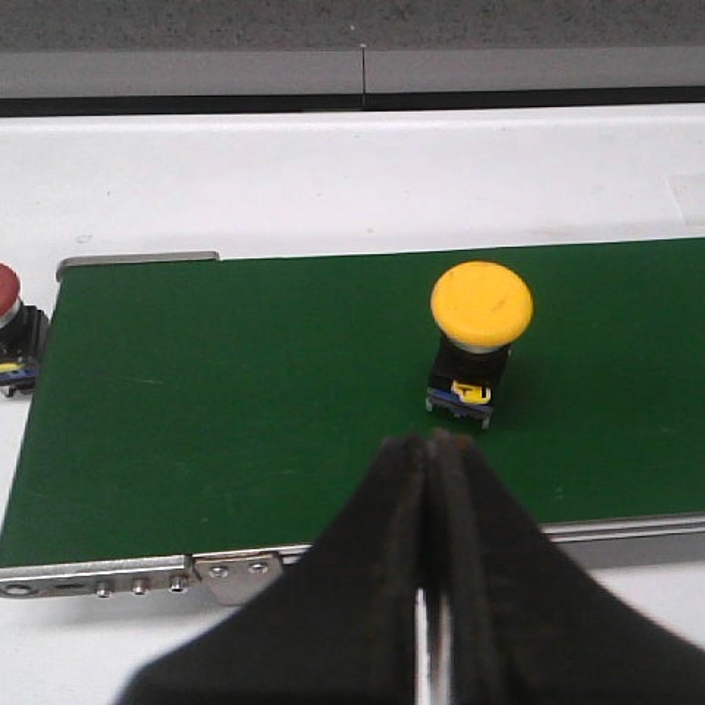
(1) Which side should I shove the yellow button at column 479, row 301 from, right or left, so it slides out of the frame across the closer side edge?
Solution: left
(2) In the camera's image, would moving the yellow button at column 479, row 301 straight to the left head it toward the green conveyor belt at column 219, row 400?
Solution: yes
